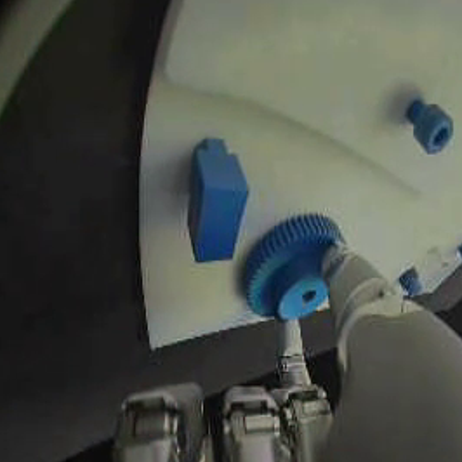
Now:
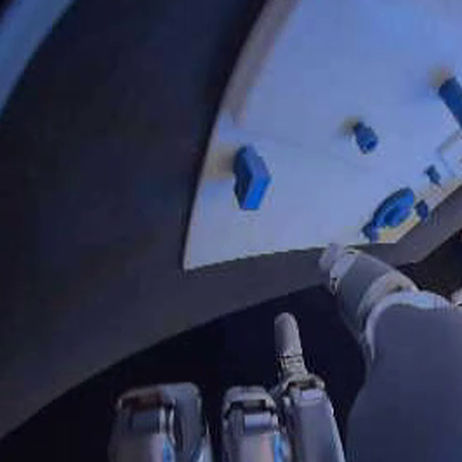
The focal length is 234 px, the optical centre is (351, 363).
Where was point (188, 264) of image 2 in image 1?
[154, 341]
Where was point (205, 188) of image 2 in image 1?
[148, 223]
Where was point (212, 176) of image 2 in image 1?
[154, 200]
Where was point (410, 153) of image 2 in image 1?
out of view
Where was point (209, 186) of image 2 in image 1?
[153, 219]
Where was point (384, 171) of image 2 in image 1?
[435, 198]
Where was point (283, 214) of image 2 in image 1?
hidden
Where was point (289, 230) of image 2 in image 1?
hidden
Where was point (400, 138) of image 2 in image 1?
out of view
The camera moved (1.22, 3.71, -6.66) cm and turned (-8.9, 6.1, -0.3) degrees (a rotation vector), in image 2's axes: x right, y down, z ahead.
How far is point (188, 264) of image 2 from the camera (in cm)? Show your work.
Match in image 1: (154, 341)
Lens distortion: too large to triangulate
Estimated depth ≈ 15.5 cm
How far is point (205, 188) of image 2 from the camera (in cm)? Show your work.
Match in image 1: (148, 223)
Lens distortion: too large to triangulate
Estimated depth ≈ 10.9 cm
